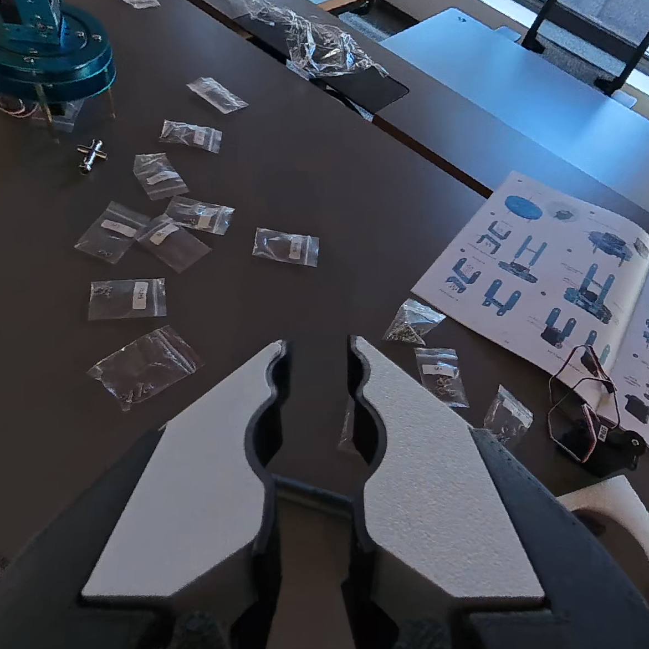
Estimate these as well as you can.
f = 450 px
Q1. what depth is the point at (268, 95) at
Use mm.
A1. Roughly 603 mm from the viewpoint.

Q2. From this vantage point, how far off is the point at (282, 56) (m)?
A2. Somewhere near 0.674 m.

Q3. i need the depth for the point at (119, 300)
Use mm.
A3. I'd estimate 379 mm.

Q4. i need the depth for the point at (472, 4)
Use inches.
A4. 120.9 in, roughly.

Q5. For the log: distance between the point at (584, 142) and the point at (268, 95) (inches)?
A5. The distance is about 53.9 in.

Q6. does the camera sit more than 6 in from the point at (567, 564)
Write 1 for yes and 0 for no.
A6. 0

